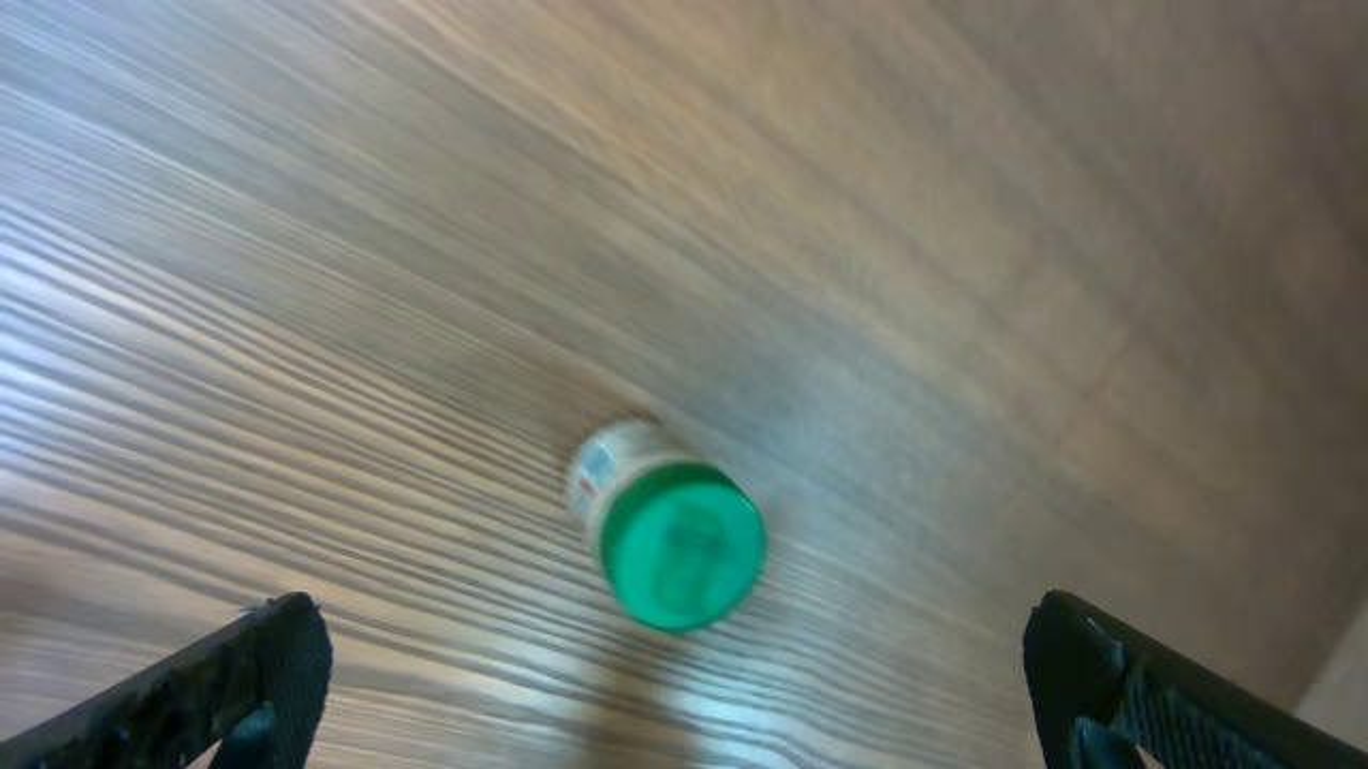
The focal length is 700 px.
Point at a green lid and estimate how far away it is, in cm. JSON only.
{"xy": [680, 543], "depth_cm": 26.7}
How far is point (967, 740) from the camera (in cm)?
49.4
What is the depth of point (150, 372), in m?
0.263
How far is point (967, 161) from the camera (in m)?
0.371
